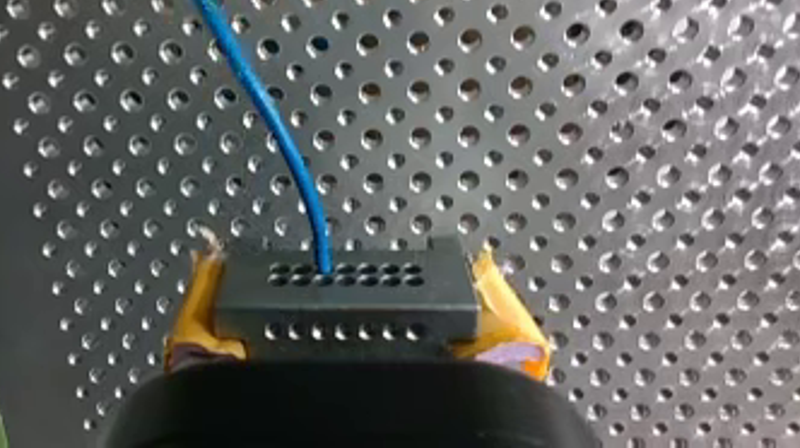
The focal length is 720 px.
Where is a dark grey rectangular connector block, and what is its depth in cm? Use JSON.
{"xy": [393, 307], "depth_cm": 11.2}
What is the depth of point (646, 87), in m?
0.286
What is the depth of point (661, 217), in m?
0.310
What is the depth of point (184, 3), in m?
0.288
